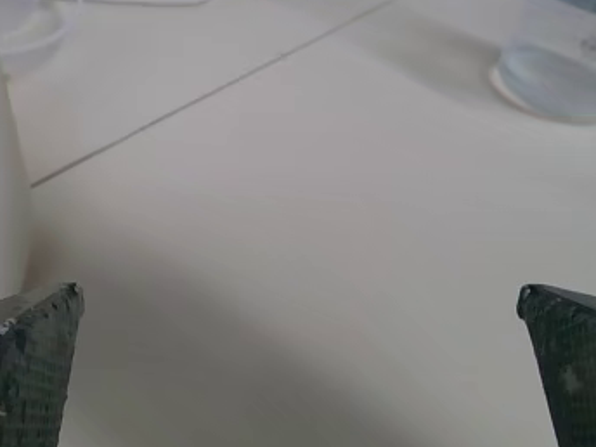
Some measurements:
Which has the larger depth value, point 404,66 or point 189,80?
A. point 189,80
B. point 404,66
B
Which has the larger depth value, point 201,110 or point 32,378?
A. point 32,378
B. point 201,110
B
Which has the larger depth value, point 330,345 or point 239,87?
A. point 330,345
B. point 239,87
B
Tell me the distance between the camera and point 234,198.
A. 700 mm
B. 320 mm
B
If you measured straight from point 32,378 to point 201,110 with a ruler, what would you get?
A. 538 mm
B. 1645 mm
C. 941 mm
D. 308 mm
D
distance from point 239,87 to point 234,198?
A. 397 mm
B. 103 mm
C. 202 mm
D. 777 mm
B
